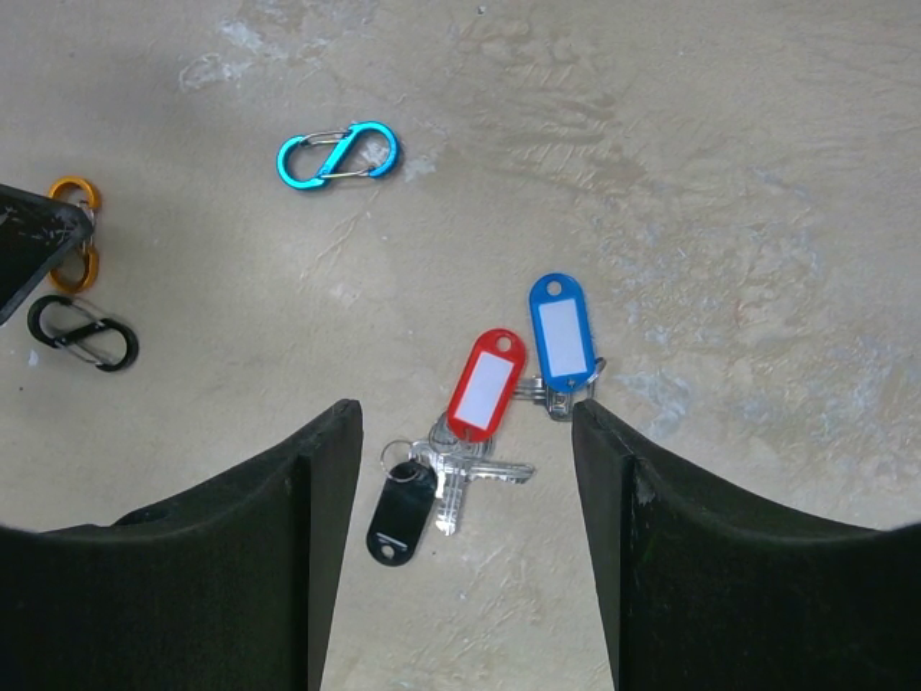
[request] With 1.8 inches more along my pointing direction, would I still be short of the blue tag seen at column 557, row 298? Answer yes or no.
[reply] Yes
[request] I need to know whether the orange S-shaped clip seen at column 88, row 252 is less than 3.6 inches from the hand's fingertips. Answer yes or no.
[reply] No
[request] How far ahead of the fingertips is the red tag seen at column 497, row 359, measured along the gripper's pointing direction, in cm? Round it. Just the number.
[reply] 6
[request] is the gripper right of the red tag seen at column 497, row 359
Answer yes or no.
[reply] No
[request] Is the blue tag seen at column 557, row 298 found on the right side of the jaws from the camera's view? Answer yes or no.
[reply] Yes
